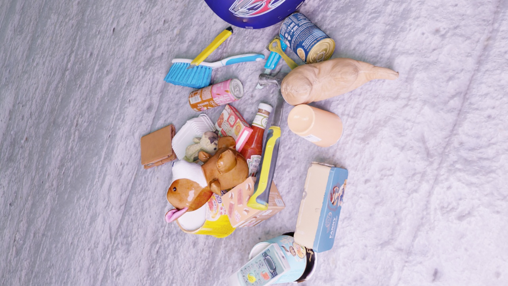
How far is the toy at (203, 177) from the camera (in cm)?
77.3
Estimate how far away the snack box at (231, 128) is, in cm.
88.4
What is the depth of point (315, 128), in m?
0.702
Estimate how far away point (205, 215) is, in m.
0.828
